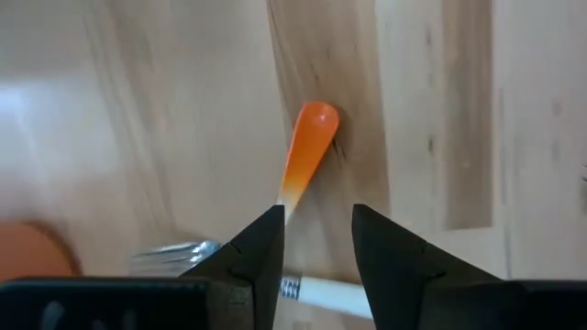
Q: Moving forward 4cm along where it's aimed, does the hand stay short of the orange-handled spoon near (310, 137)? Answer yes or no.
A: no
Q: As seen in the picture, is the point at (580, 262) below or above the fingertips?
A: In the picture, the point at (580, 262) is below the fingertips.
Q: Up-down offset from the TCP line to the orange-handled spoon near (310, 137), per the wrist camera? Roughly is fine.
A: Jog 3cm up.
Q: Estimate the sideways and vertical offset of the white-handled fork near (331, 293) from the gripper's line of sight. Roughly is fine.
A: About 1cm to the right and 4cm down.
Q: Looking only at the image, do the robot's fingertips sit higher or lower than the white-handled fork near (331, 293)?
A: The robot's fingertips are higher in the image.
